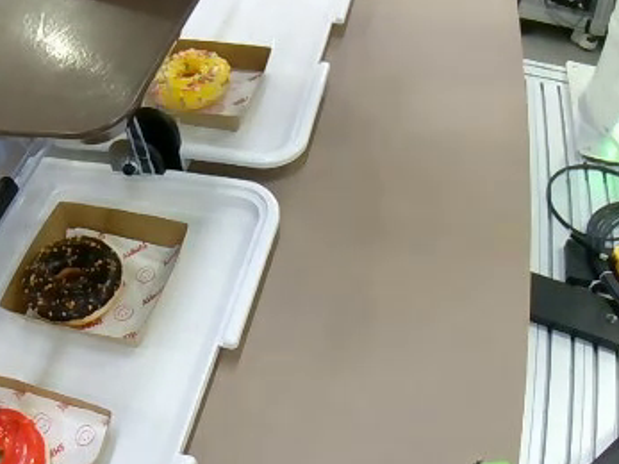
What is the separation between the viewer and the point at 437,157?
68.4 cm

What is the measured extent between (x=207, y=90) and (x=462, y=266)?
342mm

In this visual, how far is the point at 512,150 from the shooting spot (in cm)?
69.4

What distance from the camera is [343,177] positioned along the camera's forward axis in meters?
0.664

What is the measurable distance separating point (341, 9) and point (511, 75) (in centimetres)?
23.4

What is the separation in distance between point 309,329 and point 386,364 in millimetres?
73

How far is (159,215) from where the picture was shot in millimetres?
615

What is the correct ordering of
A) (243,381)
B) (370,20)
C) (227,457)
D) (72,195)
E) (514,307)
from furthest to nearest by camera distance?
1. (370,20)
2. (72,195)
3. (514,307)
4. (243,381)
5. (227,457)

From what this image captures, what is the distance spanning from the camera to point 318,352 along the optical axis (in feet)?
1.767

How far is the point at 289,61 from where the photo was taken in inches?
30.65

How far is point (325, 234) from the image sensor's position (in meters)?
0.617

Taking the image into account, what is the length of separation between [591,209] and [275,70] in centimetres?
46.3

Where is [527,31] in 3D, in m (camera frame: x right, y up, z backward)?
(0.891, 0.823, -2.459)

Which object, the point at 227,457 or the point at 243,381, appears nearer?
the point at 227,457

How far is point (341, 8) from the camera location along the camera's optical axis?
82.9 centimetres

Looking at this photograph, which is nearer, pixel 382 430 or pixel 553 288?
pixel 382 430

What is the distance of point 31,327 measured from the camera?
537 mm

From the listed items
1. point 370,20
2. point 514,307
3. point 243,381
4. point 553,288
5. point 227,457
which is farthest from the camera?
point 370,20

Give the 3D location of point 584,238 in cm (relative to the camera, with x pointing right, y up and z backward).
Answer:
(35.1, -0.1, -77.7)

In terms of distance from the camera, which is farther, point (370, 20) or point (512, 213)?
point (370, 20)

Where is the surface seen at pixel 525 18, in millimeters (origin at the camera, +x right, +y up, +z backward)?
(905, 893, -2505)

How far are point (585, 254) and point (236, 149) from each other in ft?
1.471

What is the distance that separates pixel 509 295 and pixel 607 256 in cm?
26.6
